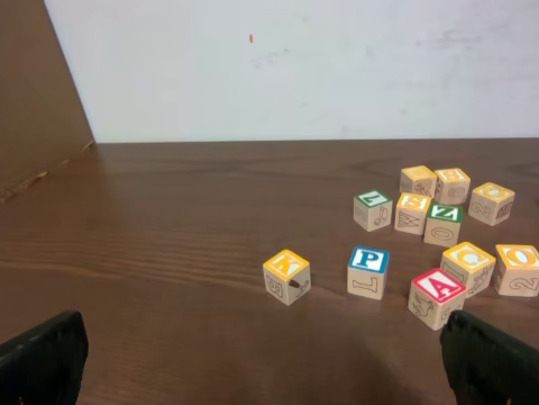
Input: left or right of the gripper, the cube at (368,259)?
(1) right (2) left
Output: 1
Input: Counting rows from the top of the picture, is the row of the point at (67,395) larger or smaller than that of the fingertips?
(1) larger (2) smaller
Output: 1
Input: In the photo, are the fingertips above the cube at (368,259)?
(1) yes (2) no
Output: 2
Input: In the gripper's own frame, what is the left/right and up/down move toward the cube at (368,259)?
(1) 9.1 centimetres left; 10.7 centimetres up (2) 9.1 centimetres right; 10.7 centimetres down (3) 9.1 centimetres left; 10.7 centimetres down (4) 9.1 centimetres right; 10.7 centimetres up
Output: 2
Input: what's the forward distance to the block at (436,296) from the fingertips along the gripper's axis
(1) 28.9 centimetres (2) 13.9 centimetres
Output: 2
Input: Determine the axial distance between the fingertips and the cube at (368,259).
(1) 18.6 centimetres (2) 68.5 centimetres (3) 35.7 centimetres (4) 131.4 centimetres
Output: 1
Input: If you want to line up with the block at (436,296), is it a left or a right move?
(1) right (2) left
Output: 1
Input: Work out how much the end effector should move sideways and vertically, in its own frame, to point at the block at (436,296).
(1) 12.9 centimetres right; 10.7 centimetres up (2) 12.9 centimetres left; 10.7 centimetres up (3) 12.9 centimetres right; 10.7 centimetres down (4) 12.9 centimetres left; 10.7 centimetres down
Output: 3
